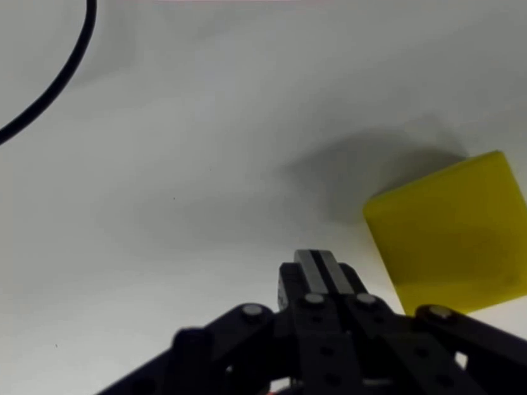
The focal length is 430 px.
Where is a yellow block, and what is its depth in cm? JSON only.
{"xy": [453, 226], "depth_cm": 15.2}
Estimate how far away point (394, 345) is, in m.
0.099
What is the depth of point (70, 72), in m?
0.254
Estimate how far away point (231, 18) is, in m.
0.222
